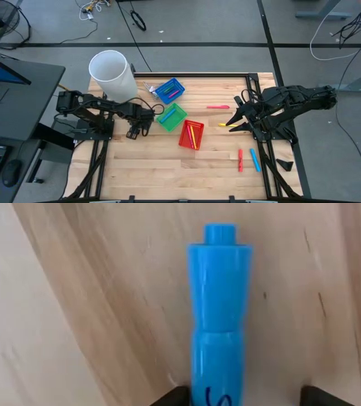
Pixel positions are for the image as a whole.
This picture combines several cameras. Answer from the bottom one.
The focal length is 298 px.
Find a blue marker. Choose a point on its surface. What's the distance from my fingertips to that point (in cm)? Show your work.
Where the fingertips would meet: pixel (248, 401), depth ≈ 11.0 cm
Blue marker: pixel (217, 356), depth ≈ 8.5 cm
Forward = object depth - fingertip depth = 8.5 - 11.0 = -2.5 cm
Right of the fingertips ≈ -1.1 cm
Down from the fingertips ≈ -1.7 cm
Total distance = sqrt(forward^2 + right^2 + down^2) = sqrt((-2.5)^2 + (-1.1)^2 + (-1.7)^2) = 3.2 cm
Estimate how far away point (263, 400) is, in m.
0.108
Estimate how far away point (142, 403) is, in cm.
10.9
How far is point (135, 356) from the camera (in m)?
0.102
